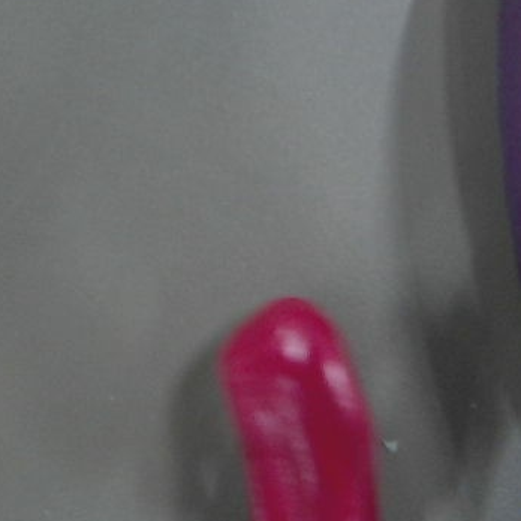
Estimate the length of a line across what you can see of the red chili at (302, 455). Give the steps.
Physical size ≈ 2.7 cm
Edge pixels: (245, 463), (371, 446)
Apparent size = √((371 − 245)² + (463 − 446)²) = 127 px
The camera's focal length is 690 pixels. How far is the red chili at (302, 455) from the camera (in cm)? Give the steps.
Distance from the camera = focal length × physical size / apparent size = 690 × 2.7 / 127 = 14.7 cm
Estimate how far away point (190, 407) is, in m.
0.160
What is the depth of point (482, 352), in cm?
16.2
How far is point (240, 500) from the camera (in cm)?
16.0
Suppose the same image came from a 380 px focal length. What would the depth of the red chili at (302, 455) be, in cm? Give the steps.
Distance from the camera = focal length × physical size / apparent size = 380 × 2.7 / 127 = 8.1 cm
